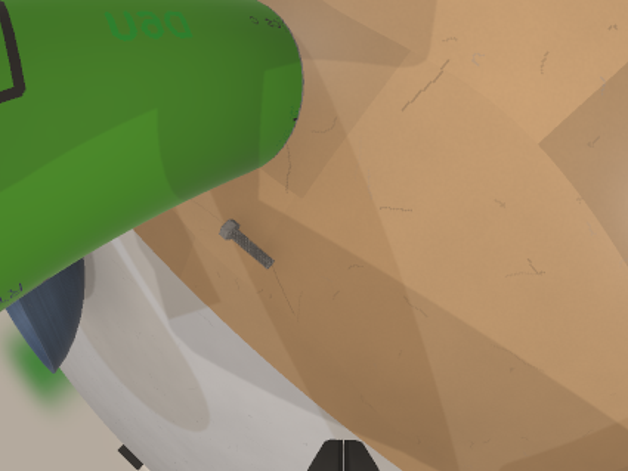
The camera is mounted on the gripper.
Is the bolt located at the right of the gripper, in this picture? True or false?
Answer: false
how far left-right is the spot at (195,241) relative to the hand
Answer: 59 millimeters to the left or so.
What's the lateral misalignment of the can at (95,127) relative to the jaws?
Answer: Best guess: 35 millimeters to the left.
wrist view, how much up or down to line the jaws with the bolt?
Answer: Looks like 77 millimeters up.
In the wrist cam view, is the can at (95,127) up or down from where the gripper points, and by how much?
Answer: It's 119 millimeters up.
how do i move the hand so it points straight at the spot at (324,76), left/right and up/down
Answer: Just 8 millimeters to the left and 127 millimeters up.
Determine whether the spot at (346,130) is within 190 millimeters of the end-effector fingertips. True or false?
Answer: true
